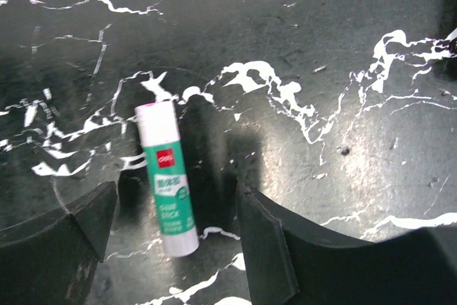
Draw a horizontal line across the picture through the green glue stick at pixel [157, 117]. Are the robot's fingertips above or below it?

The robot's fingertips appear below the green glue stick at pixel [157, 117] in the picture.

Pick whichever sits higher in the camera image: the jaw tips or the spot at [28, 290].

The jaw tips are higher in the camera image.

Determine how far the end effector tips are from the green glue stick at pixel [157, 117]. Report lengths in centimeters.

Around 3.9 centimeters, I'd say.

